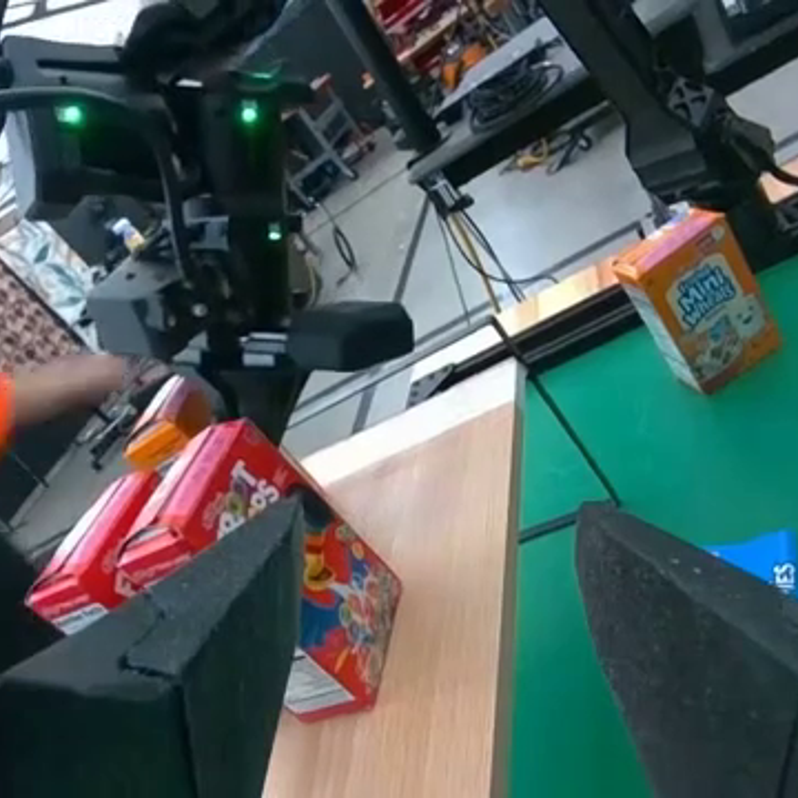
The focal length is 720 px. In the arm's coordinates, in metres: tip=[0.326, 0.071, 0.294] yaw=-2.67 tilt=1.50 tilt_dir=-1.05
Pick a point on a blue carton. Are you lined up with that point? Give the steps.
Blue carton: pixel (772, 557)
Where the gripper would land if lowered vertically: below the image
Gap right in the image ≈ 0.054 m
Gap up in the image ≈ 0.132 m
Image right, in the arm's axes = (cos(yaw), sin(yaw)) = (cos(-2.67), sin(-2.67)) = (-0.891, -0.454)
Image up, in the arm's axes = (-sin(yaw), cos(yaw)) = (0.454, -0.891)
Move = gap right × image right + gap up × image up = 0.054 × (-0.891, -0.454) + 0.132 × (0.454, -0.891) = (0.012, -0.142) m
Goal = tip + move = (0.326, 0.071) + (0.012, -0.142) = (0.338, -0.071) m
Distance to move = √(0.012² + (-0.142)²) = 0.143 m
Lined up (within 0.02 m)? 0.143 ≥ 0.02, so no
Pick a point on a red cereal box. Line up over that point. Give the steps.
Red cereal box: pixel (83, 588)
Where the gripper would land if lowered vertically: below the image
Gap right in the image ≈ -0.188 m
Gap up in the image ≈ 0.150 m
Image right, in the arm's axes = (cos(yaw), sin(yaw)) = (cos(-2.67), sin(-2.67)) = (-0.891, -0.454)
Image up, in the arm's axes = (-sin(yaw), cos(yaw)) = (0.454, -0.891)
Move = gap right × image right + gap up × image up = -0.188 × (-0.891, -0.454) + 0.150 × (0.454, -0.891) = (0.236, -0.048) m
Goal = tip + move = (0.326, 0.071) + (0.236, -0.048) = (0.562, 0.023) m
Distance to move = √(0.236² + (-0.048)²) = 0.241 m
Lined up to begin with (within 0.02 m)? 0.241 ≥ 0.02, so no
